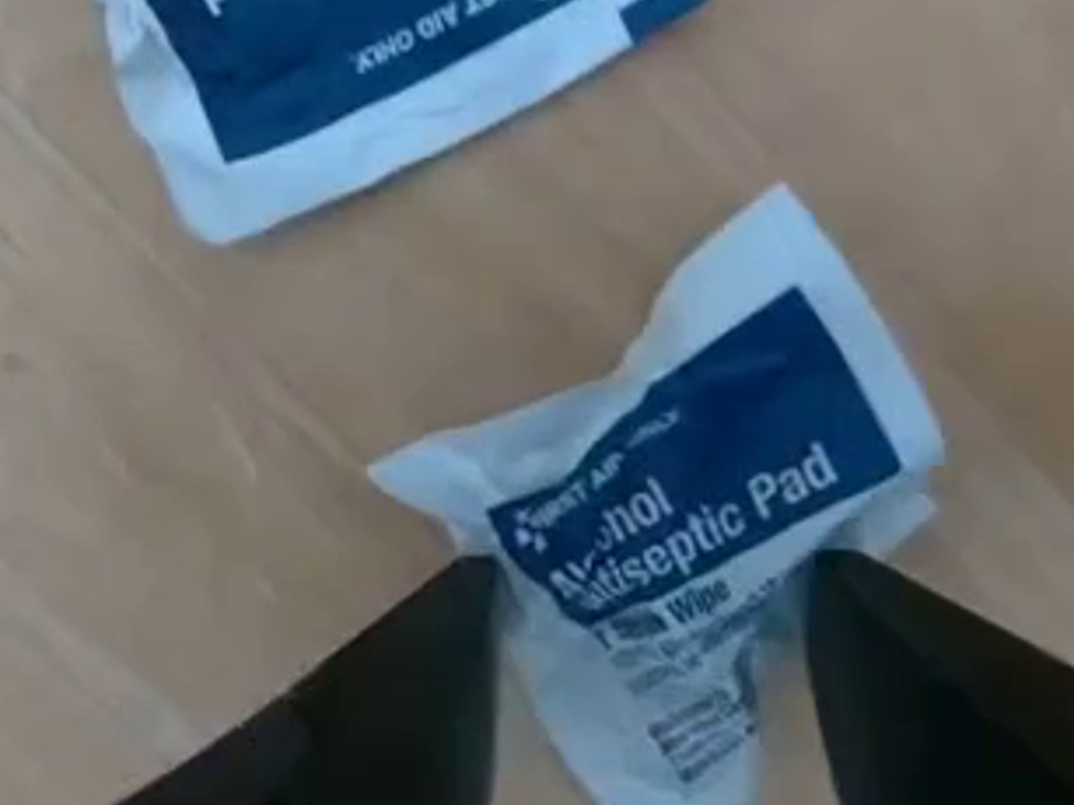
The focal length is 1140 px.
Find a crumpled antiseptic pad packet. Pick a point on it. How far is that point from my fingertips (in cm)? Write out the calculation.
Where the fingertips would meet: at (650, 595), depth ≈ 10.9 cm
Crumpled antiseptic pad packet: at (683, 509), depth ≈ 9.5 cm
Forward = object depth − fingertip depth = 9.5 − 10.9 = -1.4 cm
Right of the fingertips ≈ 0.1 cm
Down from the fingertips ≈ -1.0 cm
Distance = √(forward² + right² + down²) = √((-1.4)² + 0.1² + (-1.0)²) = 1.7 cm
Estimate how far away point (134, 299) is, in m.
0.101
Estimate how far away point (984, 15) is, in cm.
9.3
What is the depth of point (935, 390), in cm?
10.0
